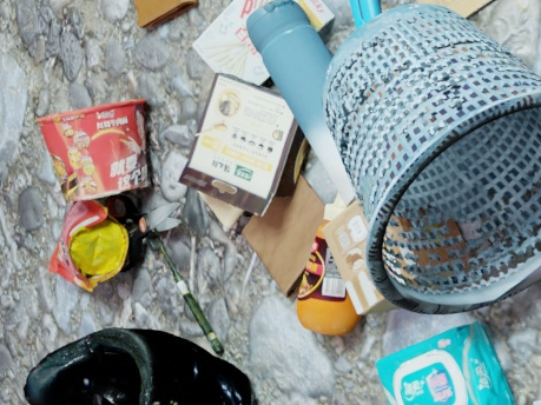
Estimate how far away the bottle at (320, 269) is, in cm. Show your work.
Endpoints: (325, 205), (342, 335)
True size ≈ 13.2 cm
Size in pixels = √((342 − 325)² + (335 − 205)²) = 131 px
Focal length ≈ 1080 px
Depth = focal length × true size ÷ size in pixels = 1080 × 13.2 ÷ 131 = 108.8 cm
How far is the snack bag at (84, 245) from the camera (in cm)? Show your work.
Endpoints: (107, 206), (78, 287)
True size ≈ 11.2 cm
Size in pixels = √((107 − 78)² + (287 − 206)²) = 86 px
Depth = focal length × true size ÷ size in pixels = 1080 × 11.2 ÷ 86 = 140.7 cm
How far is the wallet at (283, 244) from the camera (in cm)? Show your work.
Endpoints: (257, 255), (324, 200)
True size ≈ 9.4 cm
Size in pixels = √((324 − 257)² + (255 − 200)²) = 87 px
Depth = focal length × true size ÷ size in pixels = 1080 × 9.4 ÷ 87 = 116.7 cm
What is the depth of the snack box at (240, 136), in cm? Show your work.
Endpoints: (266, 87), (225, 202)
True size ≈ 12.9 cm
Size in pixels = √((266 − 225)² + (202 − 87)²) = 122 px
Depth = focal length × true size ÷ size in pixels = 1080 × 12.9 ÷ 122 = 114.2 cm
